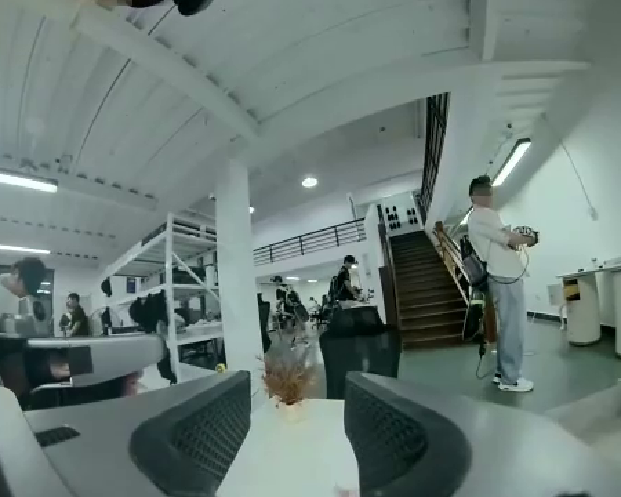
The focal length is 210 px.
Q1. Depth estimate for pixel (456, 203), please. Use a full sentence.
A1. The picture puts pixel (456, 203) at a depth of 12.8 ft.

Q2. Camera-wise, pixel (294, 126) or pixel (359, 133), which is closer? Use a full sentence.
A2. Looking at pixel (294, 126) and pixel (359, 133), the camera sits closer to pixel (294, 126).

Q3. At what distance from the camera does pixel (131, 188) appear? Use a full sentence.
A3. From the viewpoint of this photo, pixel (131, 188) is 7.1 ft away.

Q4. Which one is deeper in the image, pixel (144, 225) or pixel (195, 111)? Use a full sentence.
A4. As for pixel (195, 111) and pixel (144, 225), the farther away is pixel (144, 225).

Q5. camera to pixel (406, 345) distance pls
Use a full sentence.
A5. The distance between the lens and pixel (406, 345) is 9.2 ft.

